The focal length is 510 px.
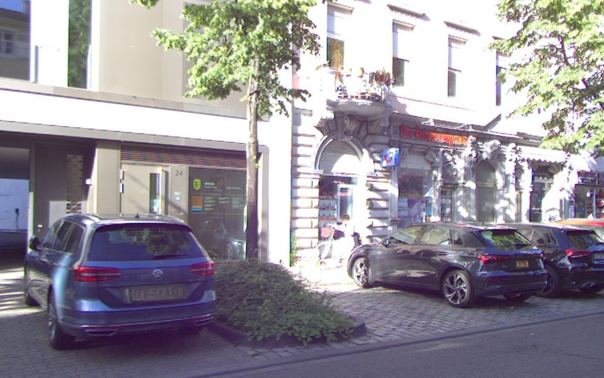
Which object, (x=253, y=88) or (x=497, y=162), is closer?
(x=253, y=88)

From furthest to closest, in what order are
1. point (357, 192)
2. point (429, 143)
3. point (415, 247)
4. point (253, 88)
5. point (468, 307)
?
point (429, 143), point (357, 192), point (415, 247), point (468, 307), point (253, 88)

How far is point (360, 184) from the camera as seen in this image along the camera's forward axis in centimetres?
1598

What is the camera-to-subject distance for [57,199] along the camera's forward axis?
38.5 ft

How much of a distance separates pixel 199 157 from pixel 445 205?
9.60 m

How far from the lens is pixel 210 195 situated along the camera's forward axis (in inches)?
1329

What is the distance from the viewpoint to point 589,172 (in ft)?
73.7

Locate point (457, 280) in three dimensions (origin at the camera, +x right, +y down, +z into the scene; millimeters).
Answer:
(2673, 1519, 8879)

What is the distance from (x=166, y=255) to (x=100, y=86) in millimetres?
7272

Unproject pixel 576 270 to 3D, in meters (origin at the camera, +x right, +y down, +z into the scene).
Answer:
(5.19, 1.49, 9.90)

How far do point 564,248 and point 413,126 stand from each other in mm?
7647

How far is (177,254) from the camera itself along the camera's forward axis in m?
5.54

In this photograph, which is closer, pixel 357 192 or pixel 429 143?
pixel 357 192

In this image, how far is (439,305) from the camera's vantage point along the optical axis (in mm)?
8755

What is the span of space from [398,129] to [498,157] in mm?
5126

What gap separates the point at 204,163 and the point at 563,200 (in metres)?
15.9

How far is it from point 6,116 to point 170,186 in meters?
3.79

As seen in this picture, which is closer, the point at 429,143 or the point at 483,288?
the point at 483,288

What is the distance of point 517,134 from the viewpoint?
19549 millimetres

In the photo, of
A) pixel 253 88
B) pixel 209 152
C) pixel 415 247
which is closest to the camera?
pixel 253 88

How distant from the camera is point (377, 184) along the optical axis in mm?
16069

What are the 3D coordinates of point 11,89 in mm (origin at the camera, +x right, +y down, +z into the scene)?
(-6022, -1980, 10341)

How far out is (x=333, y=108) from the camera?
49.3 feet
